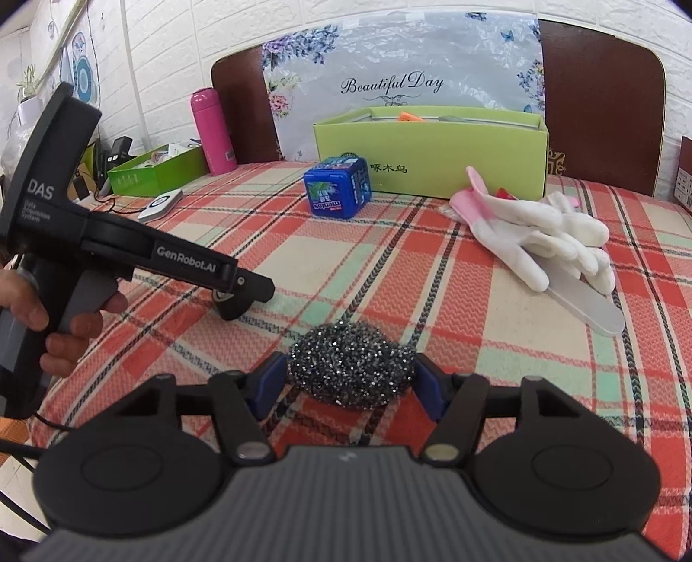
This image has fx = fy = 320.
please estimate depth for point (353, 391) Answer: 125 mm
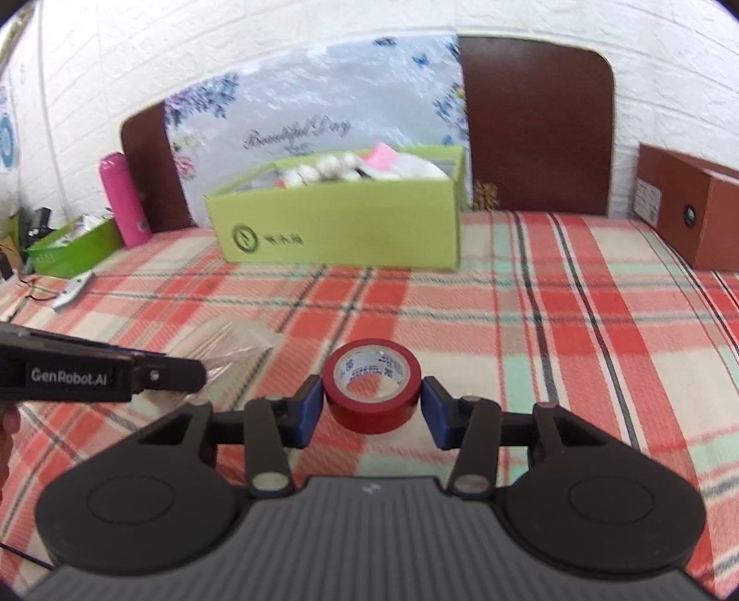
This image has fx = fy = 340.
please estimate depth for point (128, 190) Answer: 512 mm
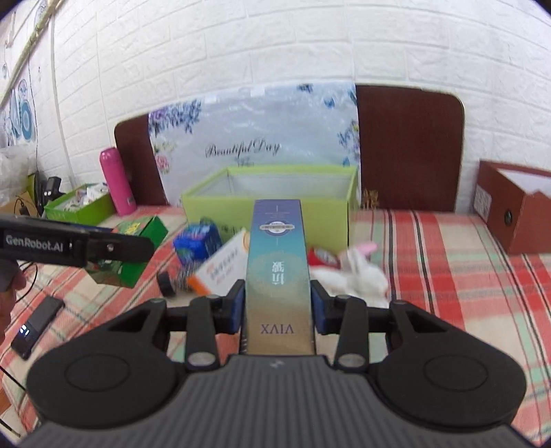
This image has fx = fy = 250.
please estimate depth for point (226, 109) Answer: 481 mm
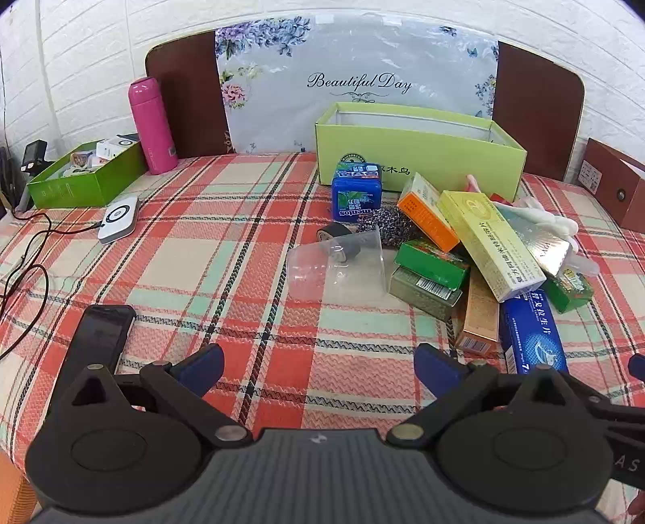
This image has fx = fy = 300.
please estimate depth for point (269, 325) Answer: 247 mm
